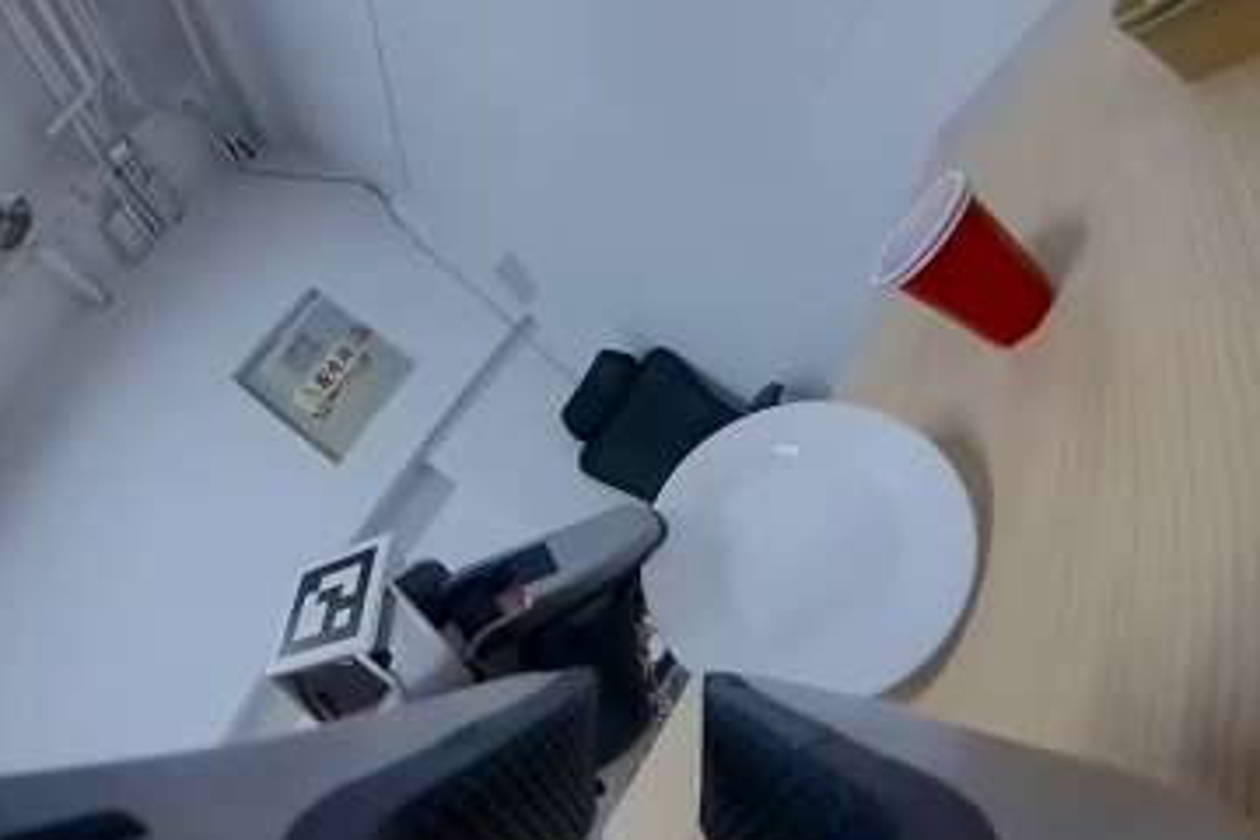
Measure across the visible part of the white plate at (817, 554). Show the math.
Physical size ≈ 14.2 cm
Opposite edges: (666, 521), (974, 567)
Size in the image = √((974 - 666)² + (567 - 521)²) = 311 px
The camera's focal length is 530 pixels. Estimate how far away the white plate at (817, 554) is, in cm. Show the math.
Depth = focal length × physical size / size in the image = 530 × 14.2 / 311 = 24.2 cm
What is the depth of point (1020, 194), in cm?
34.7
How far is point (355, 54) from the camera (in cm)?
131.6
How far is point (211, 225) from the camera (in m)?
1.80
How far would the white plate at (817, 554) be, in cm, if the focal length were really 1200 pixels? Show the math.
Depth = focal length × physical size / size in the image = 1200 × 14.2 / 311 = 54.8 cm
